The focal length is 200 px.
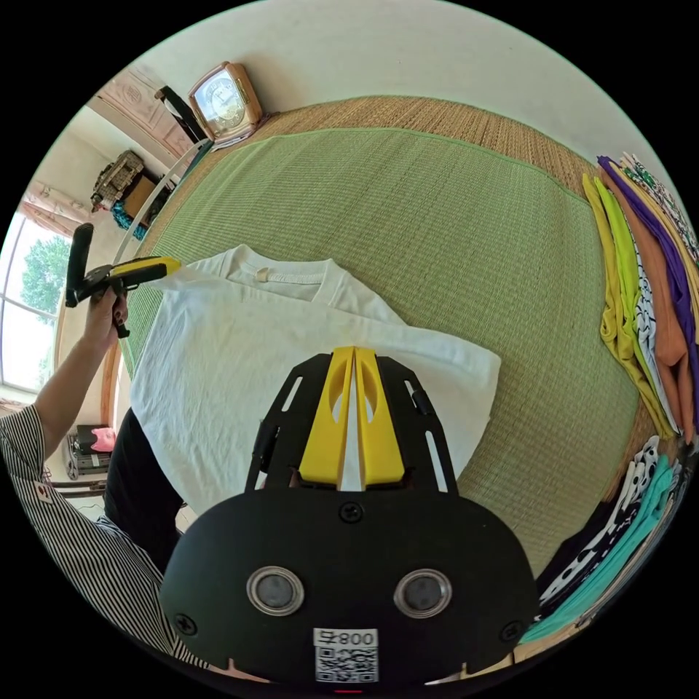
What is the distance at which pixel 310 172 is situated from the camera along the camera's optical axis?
1.101ft

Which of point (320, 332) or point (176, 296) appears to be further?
point (176, 296)

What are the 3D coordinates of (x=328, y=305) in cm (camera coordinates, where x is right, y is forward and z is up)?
(-2.5, 25.8, 6.5)

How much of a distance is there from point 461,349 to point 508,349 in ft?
0.221

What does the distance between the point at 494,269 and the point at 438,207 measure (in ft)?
0.430

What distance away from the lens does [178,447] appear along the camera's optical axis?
12.06 inches

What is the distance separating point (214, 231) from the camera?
1.321 ft

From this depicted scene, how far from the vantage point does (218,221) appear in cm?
40.7

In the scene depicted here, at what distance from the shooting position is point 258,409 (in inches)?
10.45

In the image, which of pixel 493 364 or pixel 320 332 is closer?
pixel 493 364

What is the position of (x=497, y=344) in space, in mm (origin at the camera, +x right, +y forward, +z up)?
(174, 201, 13)

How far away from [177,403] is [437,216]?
22.64 inches

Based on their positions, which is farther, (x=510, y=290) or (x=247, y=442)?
(x=247, y=442)

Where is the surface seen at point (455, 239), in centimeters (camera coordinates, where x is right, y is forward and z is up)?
(15.0, 23.6, 16.2)

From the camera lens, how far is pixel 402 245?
25.7 cm

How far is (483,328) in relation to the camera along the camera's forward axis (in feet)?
0.688

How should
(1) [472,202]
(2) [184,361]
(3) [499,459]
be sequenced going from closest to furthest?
(3) [499,459] < (1) [472,202] < (2) [184,361]

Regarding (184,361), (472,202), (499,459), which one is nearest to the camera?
(499,459)

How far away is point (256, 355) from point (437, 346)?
24.0cm

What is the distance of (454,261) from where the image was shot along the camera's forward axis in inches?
9.14

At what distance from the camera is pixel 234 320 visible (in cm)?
30.6

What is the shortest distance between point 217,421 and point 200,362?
0.374 feet

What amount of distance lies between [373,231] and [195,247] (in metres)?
0.486
